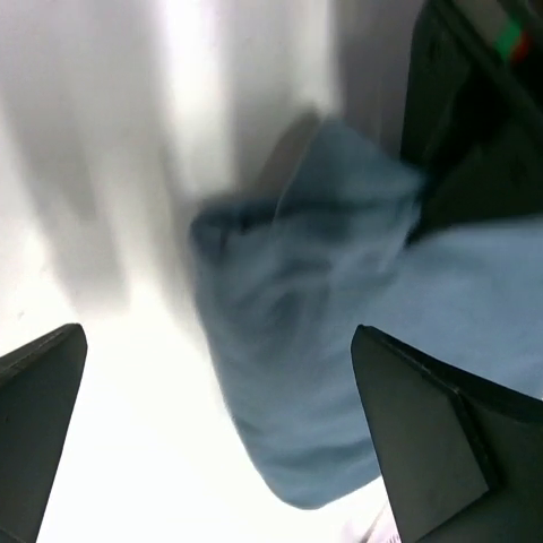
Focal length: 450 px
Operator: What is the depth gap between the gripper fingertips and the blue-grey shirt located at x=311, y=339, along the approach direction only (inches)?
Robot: 1.0 in
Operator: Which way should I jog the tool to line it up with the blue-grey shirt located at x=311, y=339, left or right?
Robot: Right
